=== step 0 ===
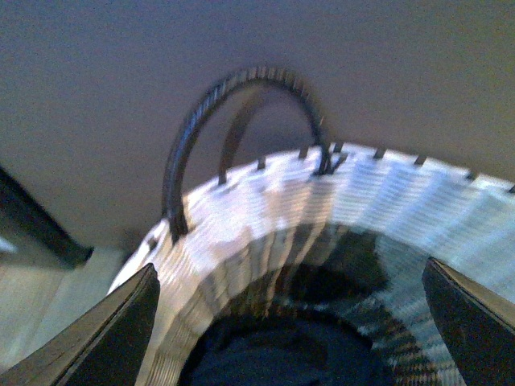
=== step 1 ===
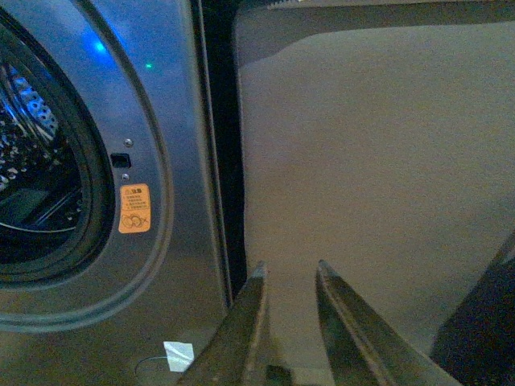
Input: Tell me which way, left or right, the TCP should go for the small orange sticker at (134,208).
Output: left
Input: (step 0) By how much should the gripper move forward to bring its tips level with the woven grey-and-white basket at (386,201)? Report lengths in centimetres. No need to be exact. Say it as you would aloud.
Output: eighteen centimetres
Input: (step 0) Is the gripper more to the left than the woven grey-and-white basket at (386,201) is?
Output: yes
